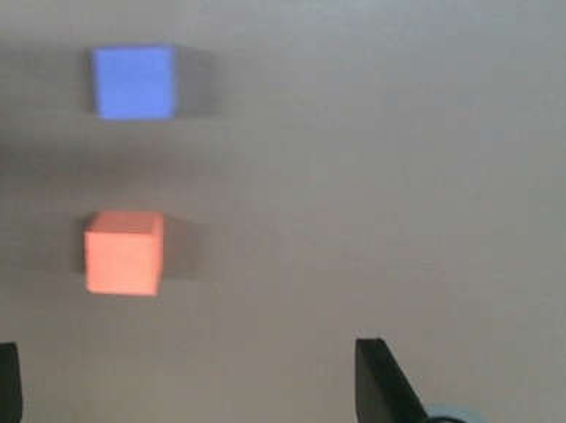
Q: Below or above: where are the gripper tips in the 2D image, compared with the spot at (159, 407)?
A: Above
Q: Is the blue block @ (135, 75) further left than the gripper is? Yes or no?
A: Yes
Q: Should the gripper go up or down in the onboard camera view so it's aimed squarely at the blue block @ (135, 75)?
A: Up
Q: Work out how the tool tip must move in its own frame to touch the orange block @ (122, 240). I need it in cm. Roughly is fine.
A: Left 8 cm, down 7 cm and forward 36 cm
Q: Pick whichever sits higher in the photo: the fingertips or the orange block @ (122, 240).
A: The orange block @ (122, 240)
